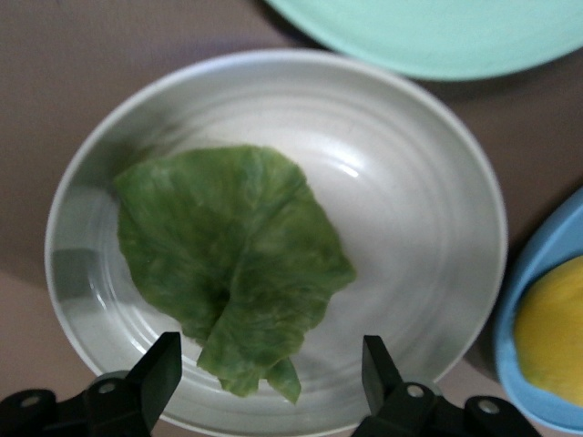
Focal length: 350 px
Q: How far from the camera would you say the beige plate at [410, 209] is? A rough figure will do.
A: I'd estimate 0.17 m.
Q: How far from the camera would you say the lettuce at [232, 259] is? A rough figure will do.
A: I'd estimate 0.16 m.
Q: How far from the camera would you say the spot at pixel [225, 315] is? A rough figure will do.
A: I'd estimate 0.17 m.
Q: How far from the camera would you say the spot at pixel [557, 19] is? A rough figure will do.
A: I'd estimate 0.12 m.
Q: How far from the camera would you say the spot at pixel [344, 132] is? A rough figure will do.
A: I'd estimate 0.15 m.
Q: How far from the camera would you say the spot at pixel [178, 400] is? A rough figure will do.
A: I'd estimate 0.19 m.
